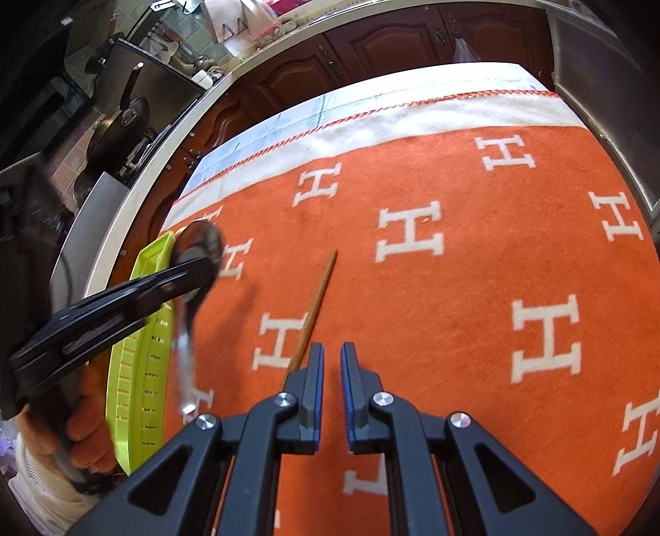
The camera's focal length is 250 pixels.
Q: Is the green tray @ column 140, row 371 or the spoon @ column 198, row 241 the nearer one? Answer in a sentence.
A: The spoon is the nearer one.
Q: Quick one: depth of the wooden chopstick @ column 317, row 297 in millimeters? A rough figure will do. Tell me briefly.
A: Roughly 172 mm.
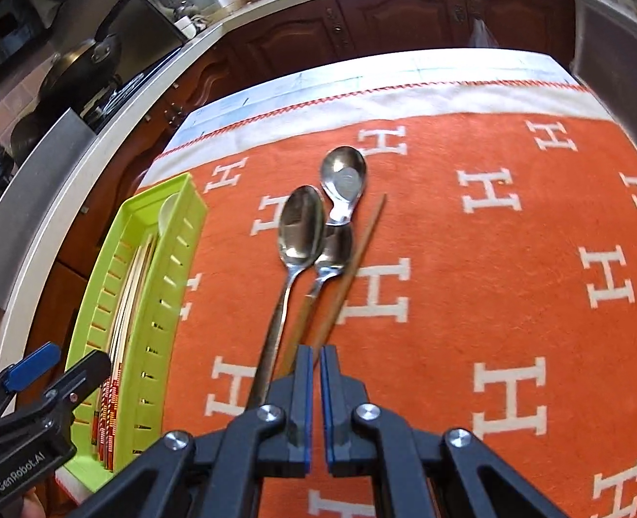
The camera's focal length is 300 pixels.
Q: Is the single wooden chopstick @ column 357, row 257 or pixel column 202, row 87 the nearer one? Answer in a sentence.
A: The single wooden chopstick @ column 357, row 257 is the nearer one.
Q: Quick one: depth of the large spoon @ column 301, row 232 in millimeters? A rough figure will do. Tell me briefly.
A: Roughly 211 mm.
